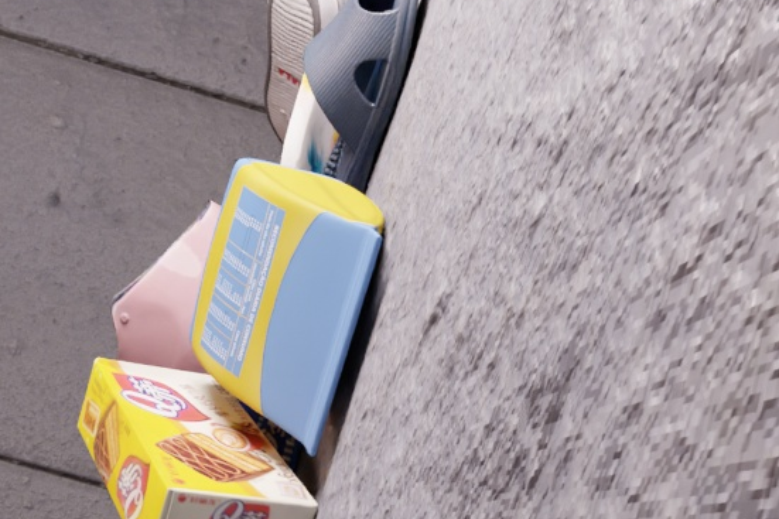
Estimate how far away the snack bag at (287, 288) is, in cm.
91.7
